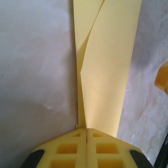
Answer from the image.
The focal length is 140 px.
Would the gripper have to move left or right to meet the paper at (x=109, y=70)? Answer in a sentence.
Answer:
I'd say right.
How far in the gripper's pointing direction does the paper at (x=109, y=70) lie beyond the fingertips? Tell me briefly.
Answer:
Roughly 29 mm ahead of the tips.
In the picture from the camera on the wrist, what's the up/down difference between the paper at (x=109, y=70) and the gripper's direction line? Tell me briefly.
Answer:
36 mm up in the wrist view.
